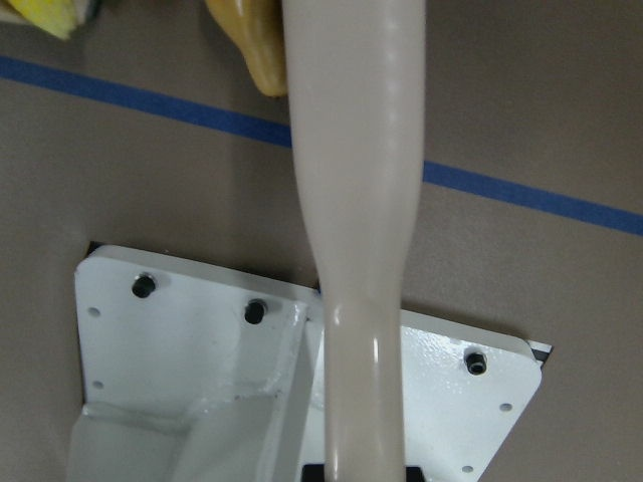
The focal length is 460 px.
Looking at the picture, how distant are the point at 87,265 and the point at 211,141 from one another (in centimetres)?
9.7

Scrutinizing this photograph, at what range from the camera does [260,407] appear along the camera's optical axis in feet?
0.88

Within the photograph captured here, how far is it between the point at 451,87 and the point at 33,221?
0.22m

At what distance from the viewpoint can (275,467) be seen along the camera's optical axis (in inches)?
7.66

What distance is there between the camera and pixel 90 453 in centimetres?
27.8

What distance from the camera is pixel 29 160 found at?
22.9cm

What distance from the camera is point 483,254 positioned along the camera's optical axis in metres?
0.23

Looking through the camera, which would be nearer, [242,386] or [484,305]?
[484,305]

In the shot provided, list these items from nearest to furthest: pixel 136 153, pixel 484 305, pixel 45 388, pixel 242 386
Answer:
1. pixel 136 153
2. pixel 484 305
3. pixel 242 386
4. pixel 45 388

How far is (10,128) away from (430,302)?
22.7 cm

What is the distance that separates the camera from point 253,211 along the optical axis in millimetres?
232

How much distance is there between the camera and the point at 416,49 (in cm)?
11.9

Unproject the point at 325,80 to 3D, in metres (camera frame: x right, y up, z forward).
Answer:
(0.001, 0.040, 0.116)

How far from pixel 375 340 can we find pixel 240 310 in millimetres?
144

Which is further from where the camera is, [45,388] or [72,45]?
[45,388]

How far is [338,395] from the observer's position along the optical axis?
0.388 feet

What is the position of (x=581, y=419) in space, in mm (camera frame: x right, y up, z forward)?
(156, -109, 280)

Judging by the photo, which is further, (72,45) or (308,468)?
(72,45)

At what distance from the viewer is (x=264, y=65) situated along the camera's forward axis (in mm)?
155

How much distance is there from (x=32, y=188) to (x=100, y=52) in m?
0.08

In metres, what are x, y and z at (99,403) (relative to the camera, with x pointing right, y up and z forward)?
(-0.143, -0.105, 0.297)

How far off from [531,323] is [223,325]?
0.17 m

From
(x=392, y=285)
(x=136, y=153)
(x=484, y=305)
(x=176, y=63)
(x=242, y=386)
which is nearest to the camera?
(x=392, y=285)
